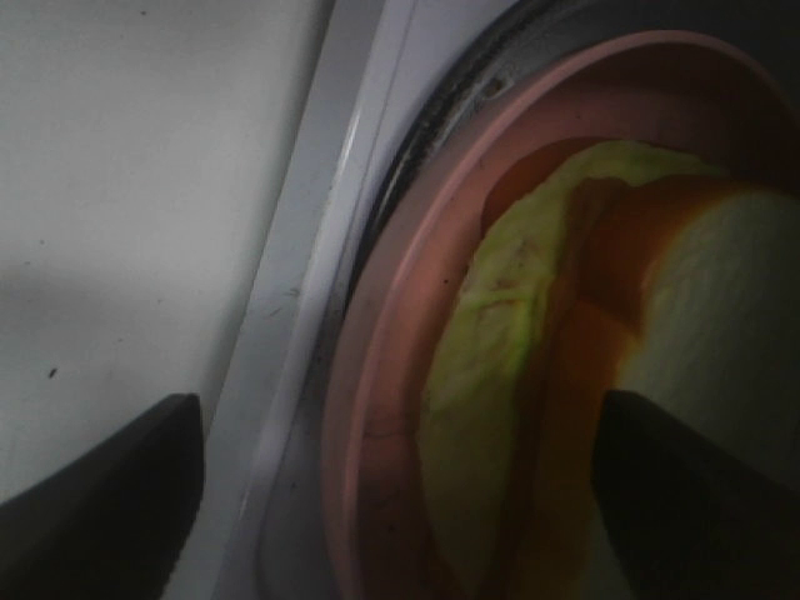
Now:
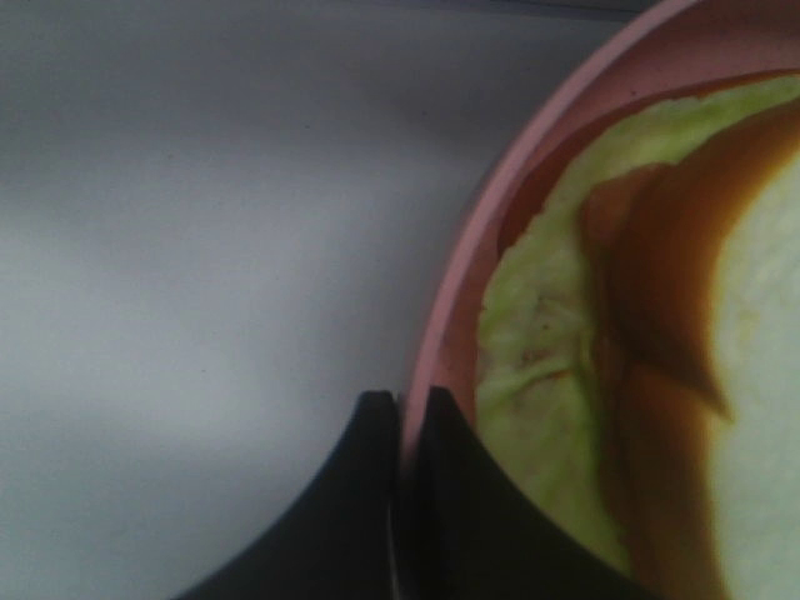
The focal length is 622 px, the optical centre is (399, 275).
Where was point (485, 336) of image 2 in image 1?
moved
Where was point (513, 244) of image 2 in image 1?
moved
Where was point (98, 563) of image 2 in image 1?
out of view
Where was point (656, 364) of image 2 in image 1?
moved
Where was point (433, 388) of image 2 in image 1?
moved
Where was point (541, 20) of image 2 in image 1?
out of view
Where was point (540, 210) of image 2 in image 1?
moved
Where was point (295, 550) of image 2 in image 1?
on the gripper
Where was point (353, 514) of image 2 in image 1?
on the gripper
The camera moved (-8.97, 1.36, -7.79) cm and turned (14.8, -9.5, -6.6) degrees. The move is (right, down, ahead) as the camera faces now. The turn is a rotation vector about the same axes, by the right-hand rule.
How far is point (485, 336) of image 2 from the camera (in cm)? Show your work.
Match in image 1: it moved, so can't triangulate
Depth by eye: about 12.4 cm
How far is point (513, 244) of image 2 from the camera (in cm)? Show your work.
Match in image 1: it moved, so can't triangulate
Depth by eye: about 12.5 cm
